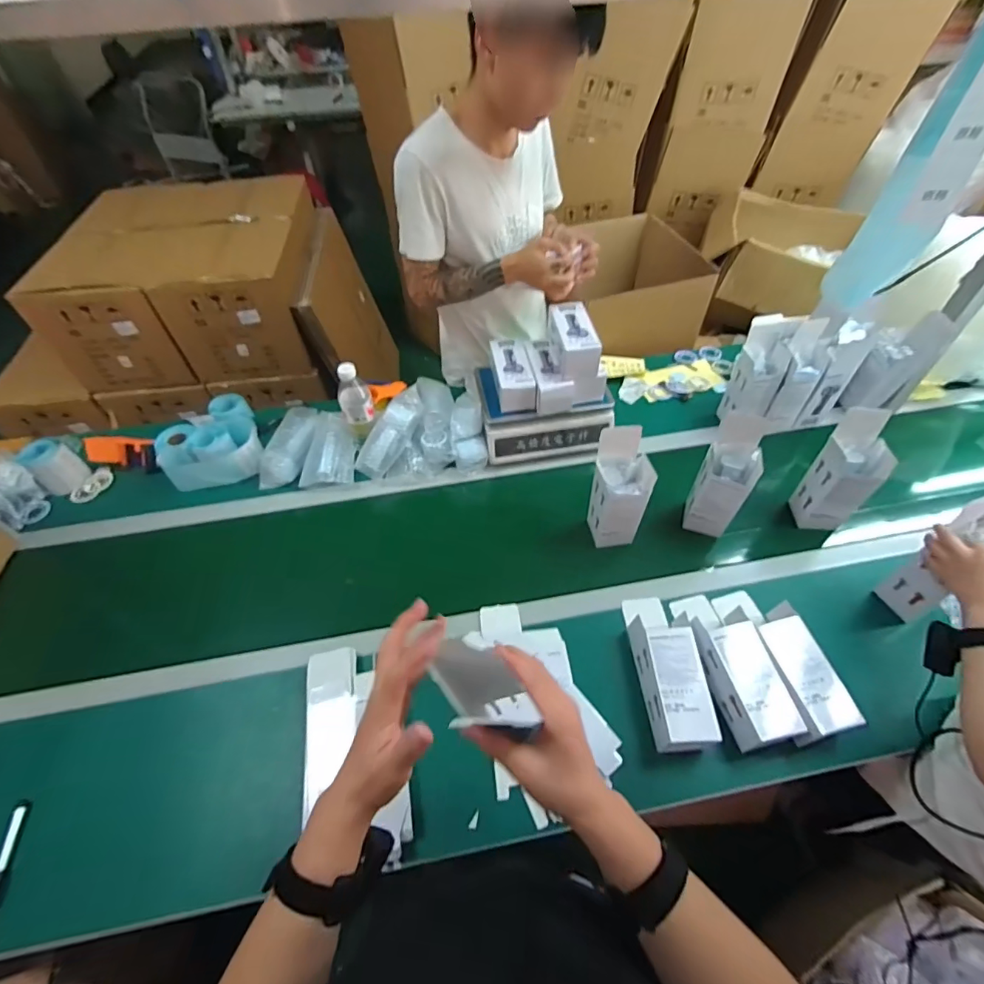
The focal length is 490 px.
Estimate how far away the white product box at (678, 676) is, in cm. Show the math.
Opposite edges: (652, 599), (691, 751)
Actual span ≈ 24.8 cm
Apparent span = √((691 − 652)² + (751 − 599)²) = 157 px
Distance from the camera = focal length × actual span / apparent span = 490 × 24.8 / 157 = 77.4 cm
